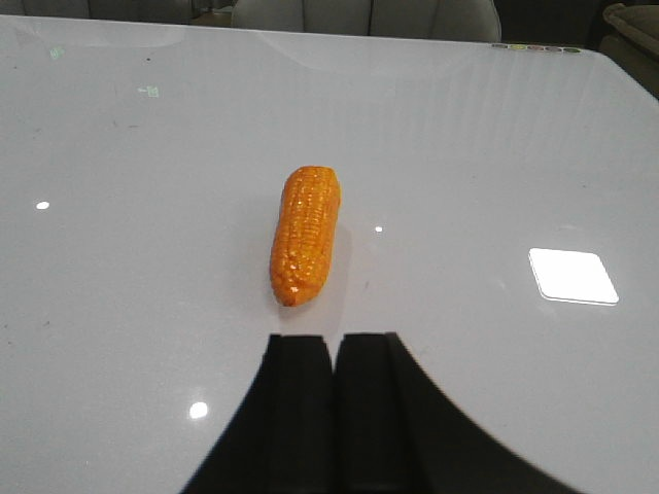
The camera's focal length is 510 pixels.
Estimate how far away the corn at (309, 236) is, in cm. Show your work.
True size ≈ 4.0 cm
Edge pixels: (275, 231), (334, 240)
Size in pixels = √((334 - 275)² + (240 - 231)²) = 60 px
Depth = focal length · true size / size in pixels = 510 · 4.0 / 60 = 34.0 cm
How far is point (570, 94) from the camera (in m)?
0.661
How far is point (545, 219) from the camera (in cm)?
42.2
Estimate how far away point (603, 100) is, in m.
0.648
